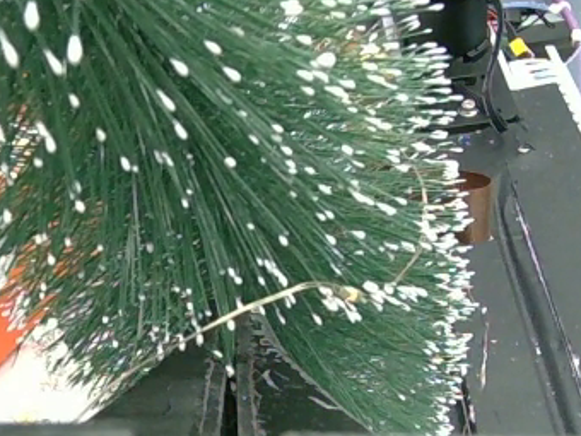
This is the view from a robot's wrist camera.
depth to the point at (523, 180) (centimeters) = 47
sensor-to-point at (45, 118) distance (centimeters) = 9
est. distance the point at (575, 130) to the point at (580, 101) (centimeters) = 3
the point at (580, 101) camera distance (centimeters) = 52
the point at (399, 259) range from camera (centimeters) = 13
